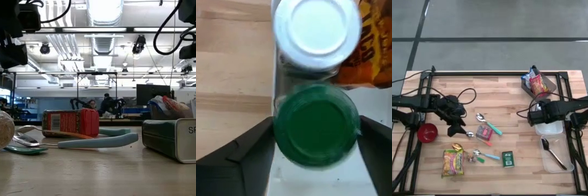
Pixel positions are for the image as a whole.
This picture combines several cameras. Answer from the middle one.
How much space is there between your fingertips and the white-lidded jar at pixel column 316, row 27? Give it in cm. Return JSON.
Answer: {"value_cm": 5.6}
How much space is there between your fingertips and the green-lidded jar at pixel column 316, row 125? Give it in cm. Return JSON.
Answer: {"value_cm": 2.0}
